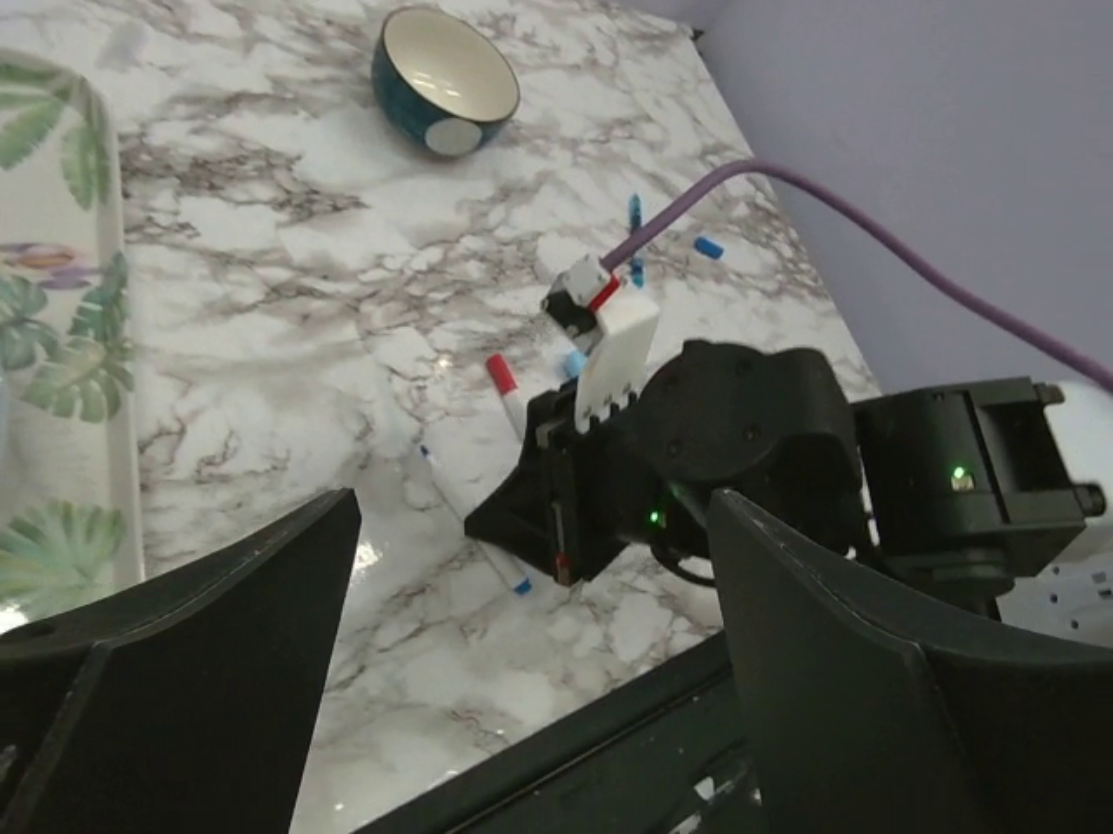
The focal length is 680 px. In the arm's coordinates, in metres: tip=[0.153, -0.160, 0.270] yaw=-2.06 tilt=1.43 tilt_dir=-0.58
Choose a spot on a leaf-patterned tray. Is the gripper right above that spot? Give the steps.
Leaf-patterned tray: at (72, 534)
Spot straight below the gripper: (279, 682)
Error right in the picture ~ -0.106 m
Error up in the picture ~ 0.055 m
Picture right, in the arm's axes = (cos(yaw), sin(yaw)) = (cos(-2.06), sin(-2.06)) = (-0.470, -0.883)
Picture up, in the arm's axes = (-sin(yaw), cos(yaw)) = (0.883, -0.470)
Move = error right * picture right + error up * picture up = -0.106 * (-0.470, -0.883) + 0.055 * (0.883, -0.470) = (0.098, 0.068) m
New position = tip + move = (0.153, -0.160) + (0.098, 0.068) = (0.251, -0.092) m
Distance to move = sqrt(0.098**2 + 0.068**2) = 0.119 m
Lined up (within 0.02 m)? 0.119 >= 0.02, so no
